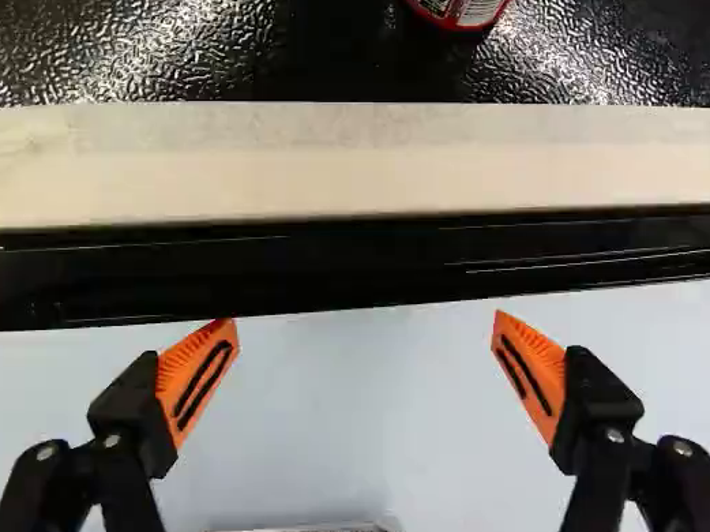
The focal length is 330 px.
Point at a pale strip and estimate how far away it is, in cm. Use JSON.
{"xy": [192, 161], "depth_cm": 13.2}
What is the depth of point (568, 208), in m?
0.15
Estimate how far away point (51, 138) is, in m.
0.13
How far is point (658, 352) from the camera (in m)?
1.03
